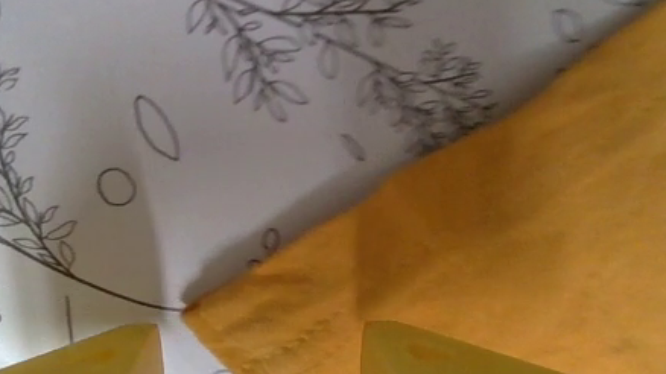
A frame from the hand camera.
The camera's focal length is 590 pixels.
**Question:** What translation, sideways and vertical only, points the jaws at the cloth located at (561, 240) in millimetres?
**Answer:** Right 55 millimetres, then up 7 millimetres

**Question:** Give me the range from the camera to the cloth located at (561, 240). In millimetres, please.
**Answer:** 107 millimetres

